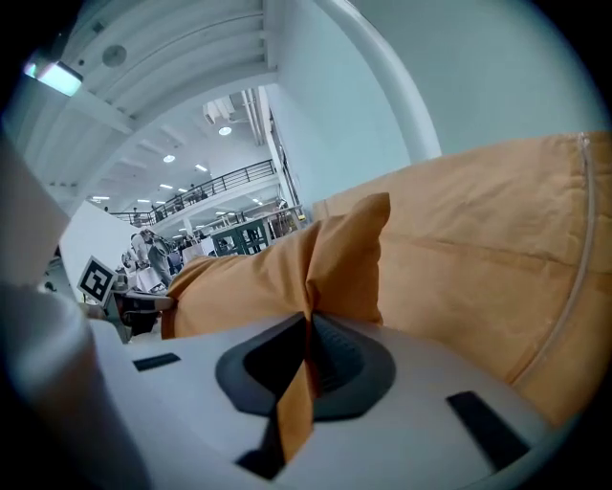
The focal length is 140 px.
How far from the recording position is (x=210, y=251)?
3850 mm

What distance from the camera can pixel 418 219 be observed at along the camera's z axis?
0.388 meters

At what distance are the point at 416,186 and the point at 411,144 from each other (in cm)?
16.1

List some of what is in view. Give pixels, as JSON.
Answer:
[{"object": "big cushion", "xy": [496, 250]}, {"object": "pillow", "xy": [286, 268]}]

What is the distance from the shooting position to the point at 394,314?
2.082 ft

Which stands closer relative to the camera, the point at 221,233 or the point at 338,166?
the point at 338,166

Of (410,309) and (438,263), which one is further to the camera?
(410,309)

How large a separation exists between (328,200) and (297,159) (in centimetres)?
112.1

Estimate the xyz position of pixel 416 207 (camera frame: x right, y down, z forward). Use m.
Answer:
(0.339, -0.099, 0.381)

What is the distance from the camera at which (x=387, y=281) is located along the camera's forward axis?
64.3 cm

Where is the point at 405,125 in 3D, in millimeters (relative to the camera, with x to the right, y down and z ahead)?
(332, -383, 354)

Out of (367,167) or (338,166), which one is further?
(338,166)

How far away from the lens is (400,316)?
0.589 metres

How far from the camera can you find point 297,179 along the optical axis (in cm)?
228.1

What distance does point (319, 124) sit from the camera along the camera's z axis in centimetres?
86.5

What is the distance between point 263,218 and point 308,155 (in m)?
0.839

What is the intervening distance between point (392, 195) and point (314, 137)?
0.927m

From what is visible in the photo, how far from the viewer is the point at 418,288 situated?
17.82 inches
